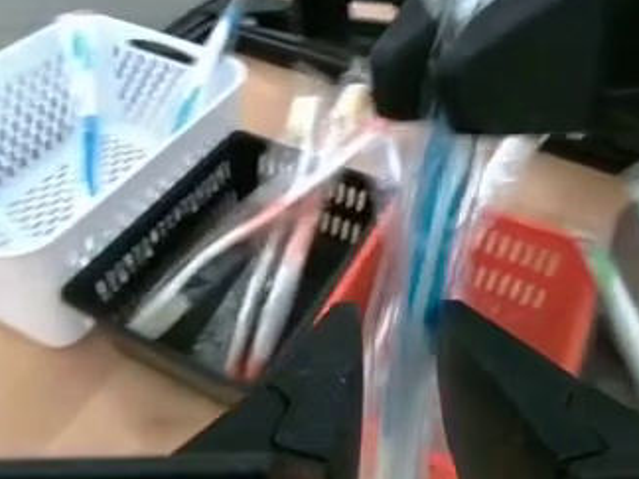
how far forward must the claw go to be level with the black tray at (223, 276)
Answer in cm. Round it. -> Roughly 21 cm
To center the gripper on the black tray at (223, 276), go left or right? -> Left
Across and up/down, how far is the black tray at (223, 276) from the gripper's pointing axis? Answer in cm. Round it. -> Left: 7 cm and down: 9 cm
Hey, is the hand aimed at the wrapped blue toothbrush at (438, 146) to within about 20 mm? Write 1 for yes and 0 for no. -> 0
